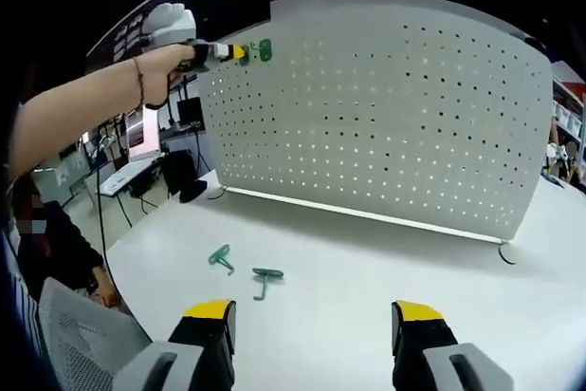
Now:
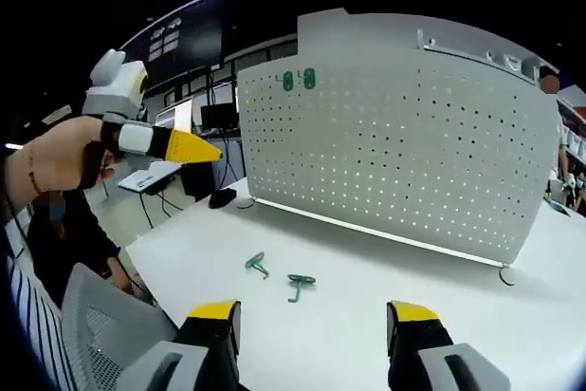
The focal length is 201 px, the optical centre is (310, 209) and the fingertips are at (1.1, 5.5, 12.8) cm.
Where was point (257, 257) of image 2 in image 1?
[222, 251]
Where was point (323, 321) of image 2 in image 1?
[293, 321]
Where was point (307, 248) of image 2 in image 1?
[277, 236]
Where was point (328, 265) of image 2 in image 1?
[297, 253]
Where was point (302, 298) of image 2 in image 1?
[268, 295]
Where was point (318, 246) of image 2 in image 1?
[288, 232]
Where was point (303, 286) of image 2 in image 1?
[270, 281]
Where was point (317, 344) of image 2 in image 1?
[286, 348]
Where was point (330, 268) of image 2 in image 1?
[301, 257]
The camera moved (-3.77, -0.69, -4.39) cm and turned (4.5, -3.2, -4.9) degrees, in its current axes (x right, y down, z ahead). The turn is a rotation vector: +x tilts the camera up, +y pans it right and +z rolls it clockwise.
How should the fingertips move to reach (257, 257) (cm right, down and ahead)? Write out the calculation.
Match in image 1: (222, 251)
Lens distortion: too large to triangulate
Estimated depth ≈ 34.2 cm
Right of the camera ≈ -9.5 cm
Down from the camera ≈ 8.6 cm
From the fingertips = (right, down, depth) − fingertips = (-9.5, 8.6, 34.2) − (1.1, 5.5, 12.8) = (-10.6, 3.1, 21.4) cm
Between the fingers? no
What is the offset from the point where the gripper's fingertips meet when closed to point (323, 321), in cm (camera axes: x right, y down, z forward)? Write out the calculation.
Match in image 1: (293, 321)
Lens distortion: too large to triangulate
Estimated depth ≈ 24.7 cm
Right of the camera ≈ 1.8 cm
Down from the camera ≈ 15.5 cm
From the fingertips = (right, down, depth) − fingertips = (1.8, 15.5, 24.7) − (1.1, 5.5, 12.8) = (0.7, 10.0, 11.9) cm
Between the fingers? no
